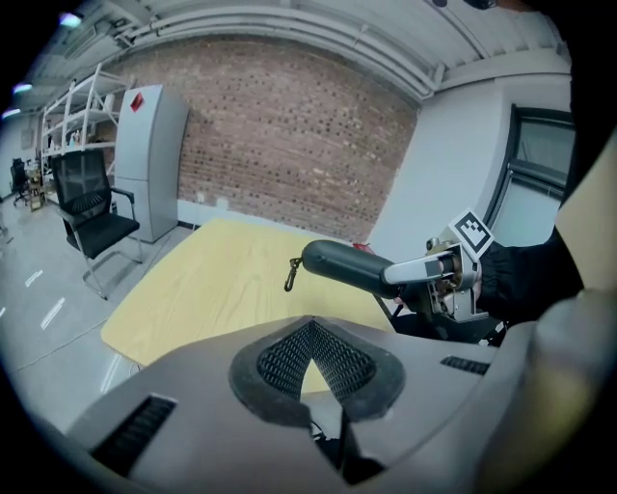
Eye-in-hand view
- I need the actual distance from the brick wall at <281, 136> to pixel <356, 218>, not the on-screen one. Round it.
- 1.4 m.
- Where along the depth axis is the brick wall at <281, 136>, counting from the camera? Round it.
- 1.3 m.
- Camera-to-pixel <218, 319> range? Round it.
- 0.2 m.
- Given pixel <355, 114> and pixel <397, 162>, return the one closer to the camera.
- Pixel <355, 114>.
- Give me the depth of pixel <356, 218>. Round it.
- 1.9 m.
- Could you estimate how far pixel <249, 265> is from the camera? Round it.
- 0.4 m.
